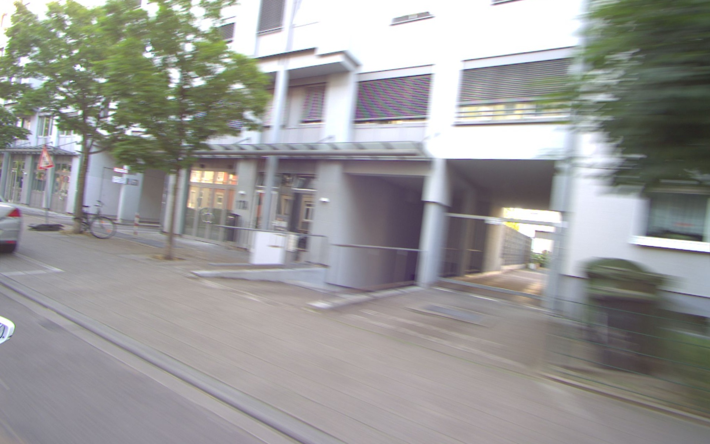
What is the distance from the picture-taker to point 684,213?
7.81 metres

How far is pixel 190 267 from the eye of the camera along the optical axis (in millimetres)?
8705

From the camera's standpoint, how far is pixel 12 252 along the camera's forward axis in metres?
7.54

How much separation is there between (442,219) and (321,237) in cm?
385

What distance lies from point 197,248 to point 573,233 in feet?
38.2

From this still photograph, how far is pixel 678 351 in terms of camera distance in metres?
4.22

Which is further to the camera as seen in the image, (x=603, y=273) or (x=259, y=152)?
(x=259, y=152)

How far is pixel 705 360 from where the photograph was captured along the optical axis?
510 centimetres

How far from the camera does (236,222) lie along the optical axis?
44.2 ft

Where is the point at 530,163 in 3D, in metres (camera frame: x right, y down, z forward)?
(4.48, -1.69, 9.41)

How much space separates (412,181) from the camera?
43.9 ft

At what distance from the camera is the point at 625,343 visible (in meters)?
4.45

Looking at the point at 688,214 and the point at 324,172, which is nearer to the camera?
the point at 688,214

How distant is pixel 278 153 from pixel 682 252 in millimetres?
10365

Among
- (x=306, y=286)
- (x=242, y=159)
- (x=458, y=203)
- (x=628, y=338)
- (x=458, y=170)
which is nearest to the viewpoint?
(x=628, y=338)

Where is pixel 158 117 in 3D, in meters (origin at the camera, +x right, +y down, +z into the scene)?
(-4.02, -2.25, 7.42)

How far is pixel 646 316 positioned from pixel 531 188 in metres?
9.24

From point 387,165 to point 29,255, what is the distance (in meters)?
8.96

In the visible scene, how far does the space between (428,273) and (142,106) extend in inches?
312

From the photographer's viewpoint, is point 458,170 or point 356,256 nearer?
point 458,170

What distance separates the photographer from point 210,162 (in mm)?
15593

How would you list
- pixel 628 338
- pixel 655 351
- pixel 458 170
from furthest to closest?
pixel 458 170, pixel 655 351, pixel 628 338

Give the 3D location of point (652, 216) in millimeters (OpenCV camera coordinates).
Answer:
(6547, -329, 8064)
